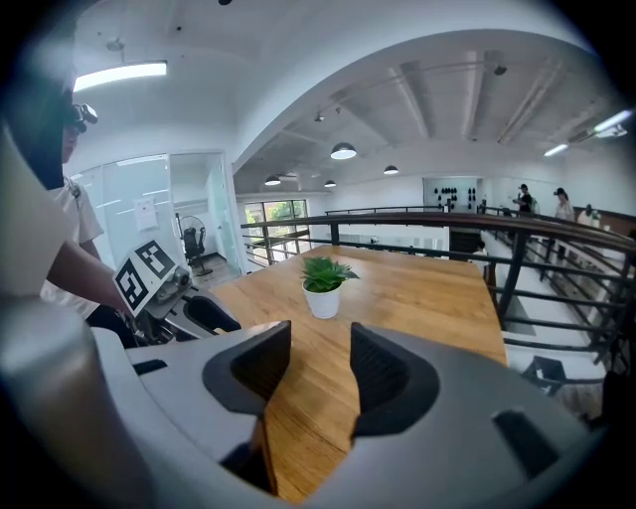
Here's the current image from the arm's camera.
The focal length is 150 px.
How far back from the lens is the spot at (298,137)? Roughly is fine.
As far as I can tell, the spot at (298,137) is 3.8 meters from the camera.
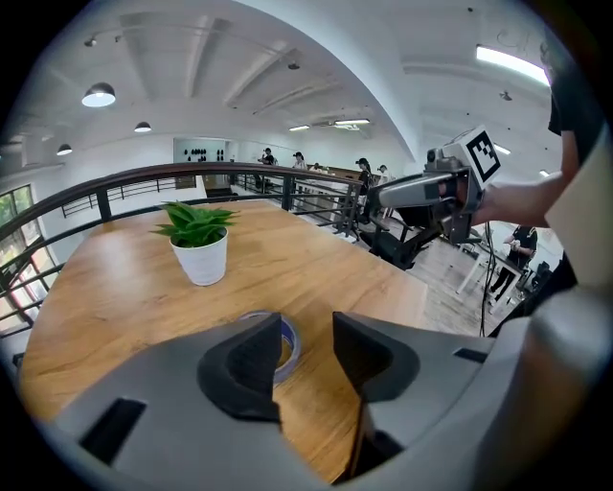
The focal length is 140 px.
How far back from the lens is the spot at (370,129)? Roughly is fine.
As far as I can tell, the spot at (370,129) is 3.9 meters from the camera.
